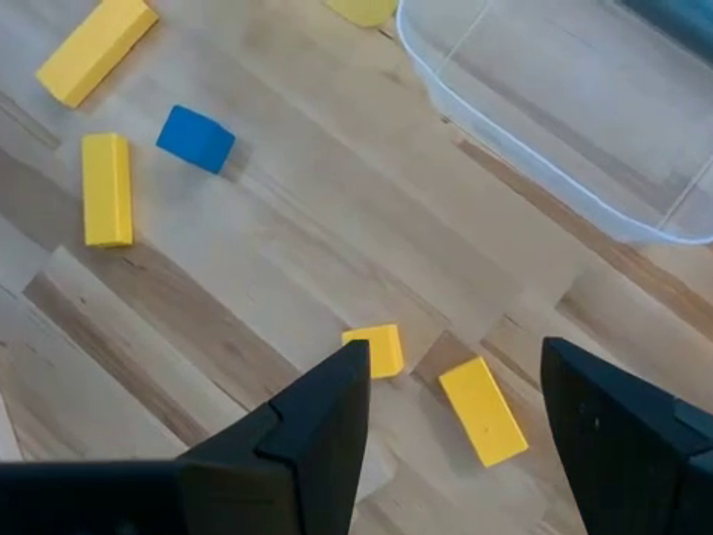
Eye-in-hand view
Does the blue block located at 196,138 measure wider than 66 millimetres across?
No
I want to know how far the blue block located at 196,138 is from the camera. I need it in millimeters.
Roughly 312 millimetres
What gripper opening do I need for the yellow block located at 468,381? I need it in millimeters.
Roughly 29 millimetres
